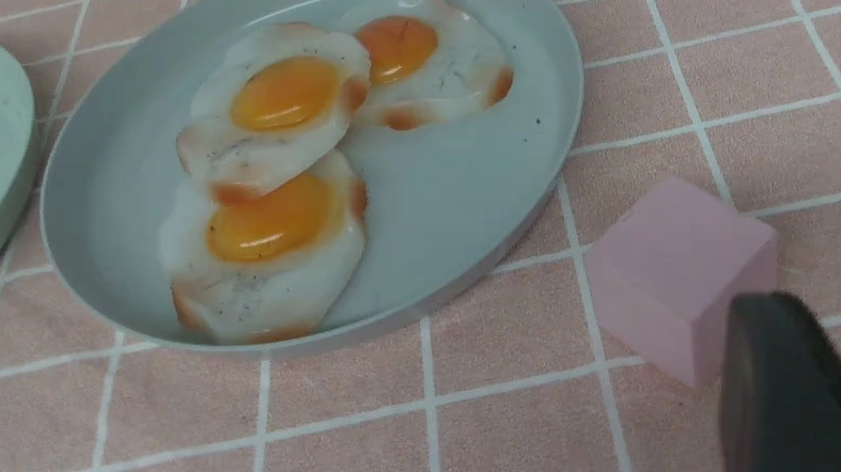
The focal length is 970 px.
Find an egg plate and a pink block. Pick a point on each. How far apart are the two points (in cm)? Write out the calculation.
Egg plate: at (460, 176), depth: about 31.0 cm
Pink block: at (679, 273), depth: about 22.2 cm
Gap across the image: about 5.5 cm
Depth gap = 31.0 - 22.2 = 8.8 cm
Straight-line distance = sqrt(gap across the image^2 + depth gap^2) = sqrt(5.5^2 + 8.8^2) = 10.4 cm
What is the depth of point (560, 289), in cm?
27.3
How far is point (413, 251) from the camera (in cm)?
29.2
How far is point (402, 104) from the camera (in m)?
0.335
